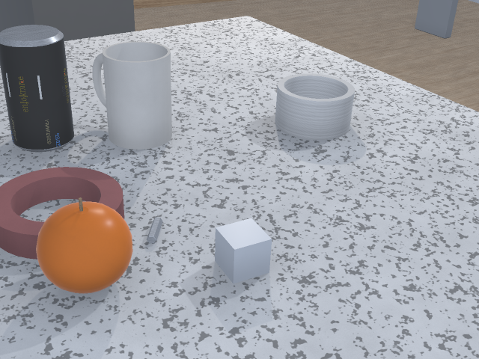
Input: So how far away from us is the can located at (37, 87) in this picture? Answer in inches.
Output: 24.5 in
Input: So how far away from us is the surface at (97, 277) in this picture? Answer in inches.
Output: 17.2 in
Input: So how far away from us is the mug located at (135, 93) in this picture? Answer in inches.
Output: 25.3 in
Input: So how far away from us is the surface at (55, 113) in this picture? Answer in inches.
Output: 25.4 in
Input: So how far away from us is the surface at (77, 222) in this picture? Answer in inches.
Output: 17.1 in
